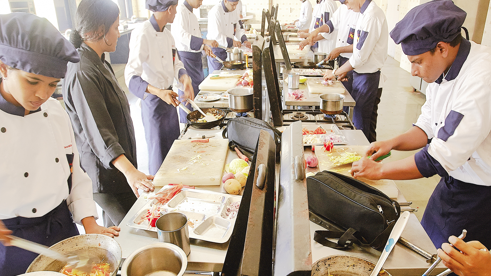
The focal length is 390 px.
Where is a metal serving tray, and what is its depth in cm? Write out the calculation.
Location: (199, 213)
Opposite edges: (126, 222), (236, 214)
Size in the image = √((236 − 126)² + (222 − 214)²) = 110 px
Real size ≈ 38.4 cm
Distance from the camera = focal length × real size / size in the image = 390 × 38.4 / 110 = 136.1 cm
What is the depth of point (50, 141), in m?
1.286
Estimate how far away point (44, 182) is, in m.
1.263
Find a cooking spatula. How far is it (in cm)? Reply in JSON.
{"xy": [383, 258], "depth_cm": 104.6}
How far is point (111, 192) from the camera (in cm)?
179.3
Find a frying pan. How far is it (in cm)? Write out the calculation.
Location: (89, 249)
Opposite edges: (29, 264), (121, 257)
Size in the image = √((121 − 29)² + (264 − 257)²) = 92 px
Real size ≈ 25.2 cm
Distance from the camera = focal length × real size / size in the image = 390 × 25.2 / 92 = 106.8 cm
